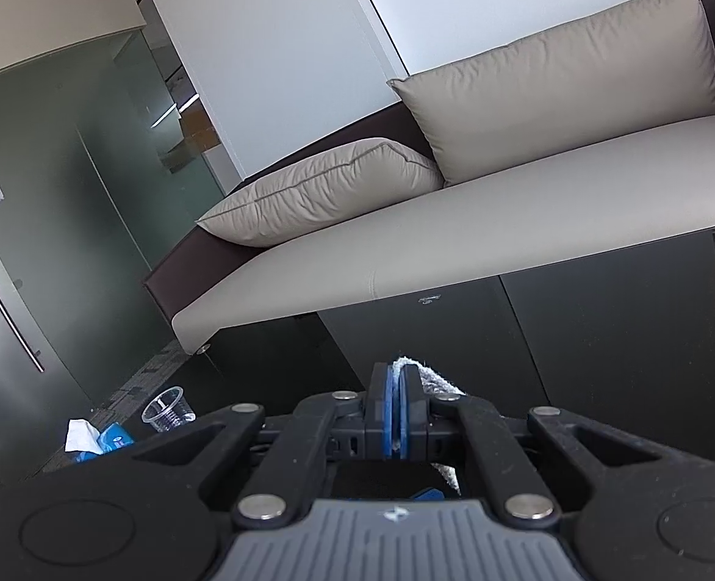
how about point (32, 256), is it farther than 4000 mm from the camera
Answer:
no
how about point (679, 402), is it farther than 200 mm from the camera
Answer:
yes
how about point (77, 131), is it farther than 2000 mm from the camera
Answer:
yes
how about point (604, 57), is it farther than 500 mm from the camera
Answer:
yes
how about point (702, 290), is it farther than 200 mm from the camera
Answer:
yes
